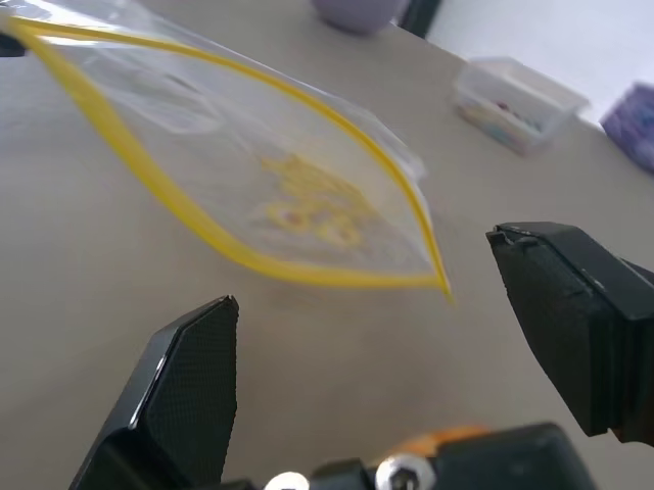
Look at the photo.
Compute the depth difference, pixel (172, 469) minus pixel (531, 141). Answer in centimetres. About -30.4 cm.
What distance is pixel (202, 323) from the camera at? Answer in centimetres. About 8.9 cm.
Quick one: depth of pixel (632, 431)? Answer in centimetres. About 6.5 cm.
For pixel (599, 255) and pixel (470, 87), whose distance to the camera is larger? Pixel (470, 87).
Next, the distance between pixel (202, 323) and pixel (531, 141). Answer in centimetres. About 37.5 cm.
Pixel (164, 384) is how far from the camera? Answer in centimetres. About 7.0 cm.
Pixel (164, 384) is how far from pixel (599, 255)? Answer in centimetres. About 7.9 cm.
